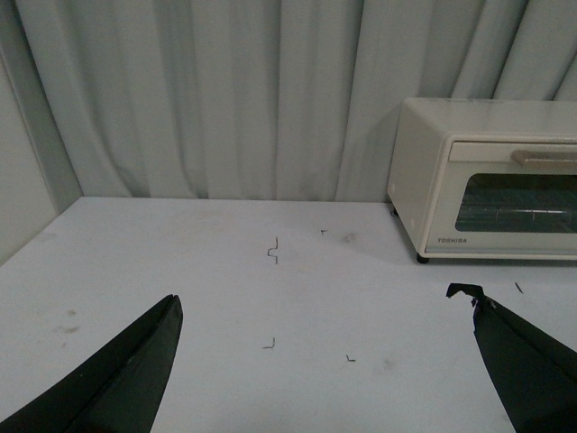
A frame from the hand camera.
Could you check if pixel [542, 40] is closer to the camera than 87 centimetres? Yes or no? yes
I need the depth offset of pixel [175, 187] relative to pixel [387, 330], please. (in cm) 25.7 centimetres
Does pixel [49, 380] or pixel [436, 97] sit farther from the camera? pixel [436, 97]
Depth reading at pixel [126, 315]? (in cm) 44.2 centimetres
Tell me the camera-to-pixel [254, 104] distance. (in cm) 59.5 centimetres
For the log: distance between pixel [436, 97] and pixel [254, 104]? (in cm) 29.9 centimetres
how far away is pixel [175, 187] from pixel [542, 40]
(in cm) 64.7 centimetres
